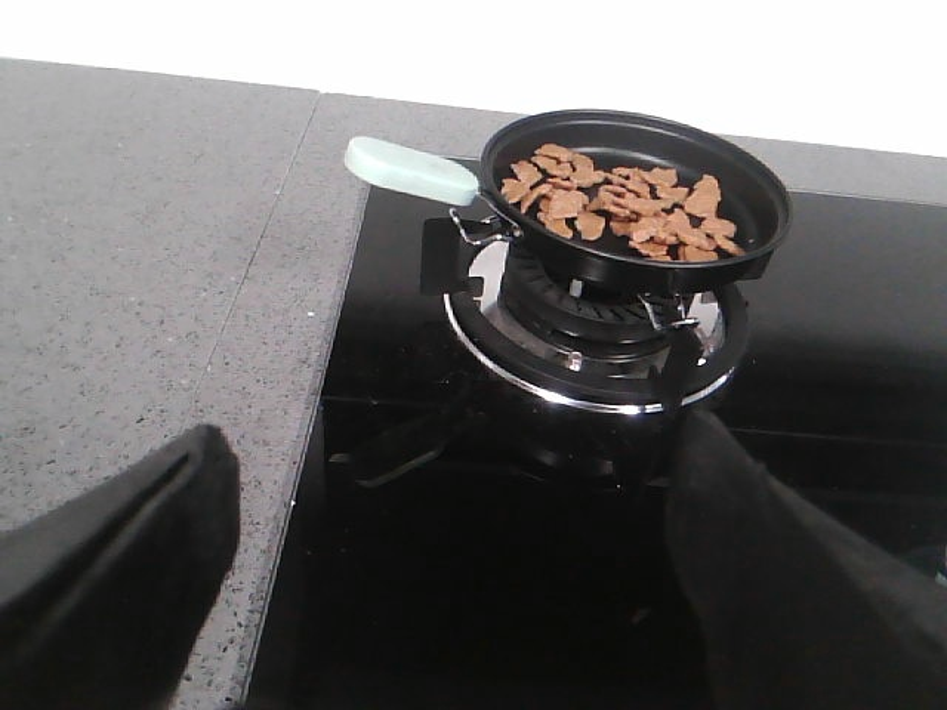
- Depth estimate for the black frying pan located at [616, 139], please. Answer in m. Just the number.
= 0.453
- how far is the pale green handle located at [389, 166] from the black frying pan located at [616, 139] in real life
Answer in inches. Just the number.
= 7.7
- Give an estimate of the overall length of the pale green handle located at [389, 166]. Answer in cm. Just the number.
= 6.2
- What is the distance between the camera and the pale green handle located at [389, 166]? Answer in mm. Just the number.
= 310
